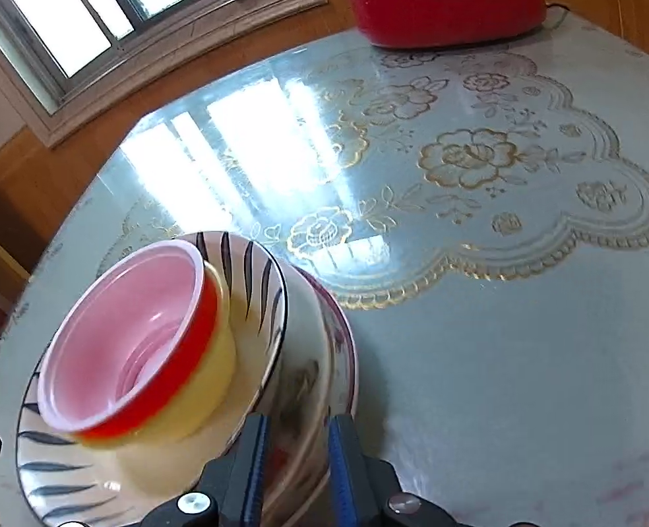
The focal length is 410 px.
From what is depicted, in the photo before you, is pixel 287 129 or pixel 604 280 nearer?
pixel 604 280

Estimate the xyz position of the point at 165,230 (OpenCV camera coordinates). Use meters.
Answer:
(-0.177, -0.040, 0.429)

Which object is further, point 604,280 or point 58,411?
point 604,280

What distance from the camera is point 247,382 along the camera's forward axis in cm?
19.4

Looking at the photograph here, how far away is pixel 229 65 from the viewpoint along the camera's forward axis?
1384 mm

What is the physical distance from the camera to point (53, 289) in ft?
1.519

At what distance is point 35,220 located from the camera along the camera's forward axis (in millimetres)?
1872

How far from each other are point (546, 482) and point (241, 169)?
424 mm

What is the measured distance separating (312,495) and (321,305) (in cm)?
8.4

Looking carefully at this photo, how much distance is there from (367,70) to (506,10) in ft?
0.760

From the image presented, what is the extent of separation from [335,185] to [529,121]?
197 millimetres

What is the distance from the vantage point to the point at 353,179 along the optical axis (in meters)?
0.356

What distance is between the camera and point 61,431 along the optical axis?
0.146m

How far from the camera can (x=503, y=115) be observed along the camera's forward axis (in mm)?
353

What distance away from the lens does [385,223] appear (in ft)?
0.981

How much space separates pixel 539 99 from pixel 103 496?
48.9cm

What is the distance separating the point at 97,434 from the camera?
0.142 metres

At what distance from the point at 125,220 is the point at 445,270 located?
429 millimetres

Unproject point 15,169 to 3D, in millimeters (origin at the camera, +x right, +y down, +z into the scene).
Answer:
(-1588, -559, 1631)

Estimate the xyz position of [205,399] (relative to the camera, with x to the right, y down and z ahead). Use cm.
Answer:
(-5.4, 6.1, 17.0)

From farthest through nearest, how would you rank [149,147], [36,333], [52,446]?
[149,147], [36,333], [52,446]

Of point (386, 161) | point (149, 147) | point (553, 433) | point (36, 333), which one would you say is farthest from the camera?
point (149, 147)

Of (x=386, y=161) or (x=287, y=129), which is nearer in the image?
(x=386, y=161)
